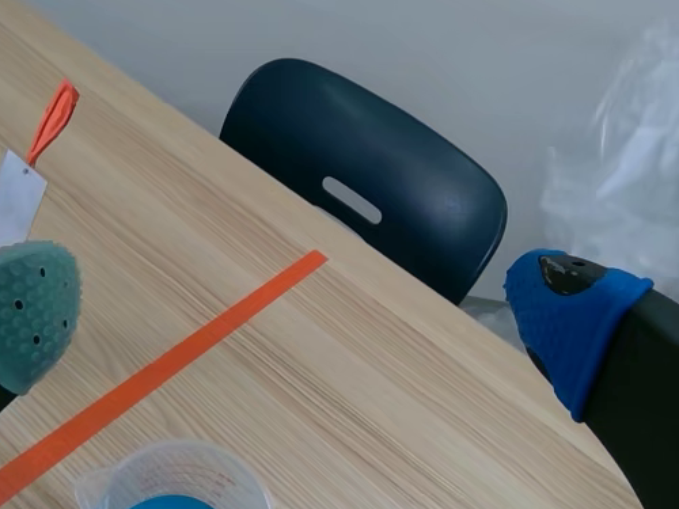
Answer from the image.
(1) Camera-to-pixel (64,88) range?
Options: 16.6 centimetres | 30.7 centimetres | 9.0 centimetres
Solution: 30.7 centimetres
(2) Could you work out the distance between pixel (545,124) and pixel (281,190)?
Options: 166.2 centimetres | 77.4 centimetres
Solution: 77.4 centimetres
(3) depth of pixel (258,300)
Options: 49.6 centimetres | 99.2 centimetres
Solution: 49.6 centimetres
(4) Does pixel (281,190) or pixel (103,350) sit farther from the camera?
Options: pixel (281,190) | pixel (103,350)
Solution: pixel (281,190)
